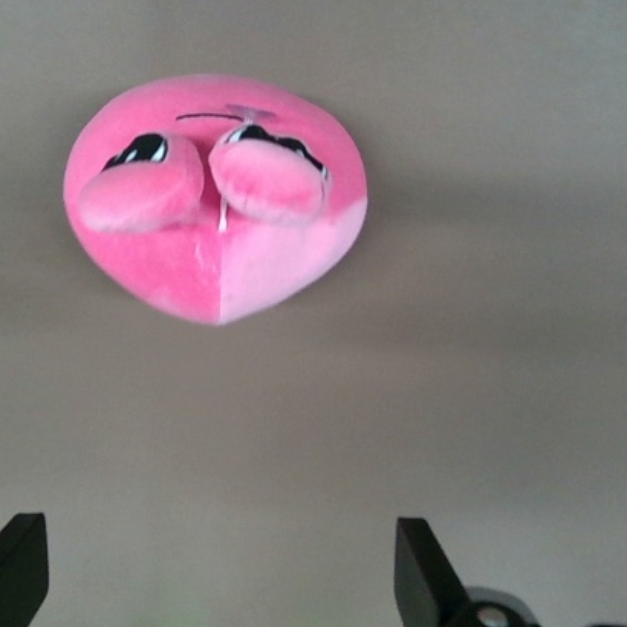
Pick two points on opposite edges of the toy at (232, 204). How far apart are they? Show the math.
Real span ≈ 17.3 cm
Edges: (83, 130), (340, 259)
Apparent span = √((340 − 83)² + (259 − 130)²) = 288 px
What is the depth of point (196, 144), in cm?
29.5
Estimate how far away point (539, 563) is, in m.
0.58
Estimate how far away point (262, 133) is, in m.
0.27
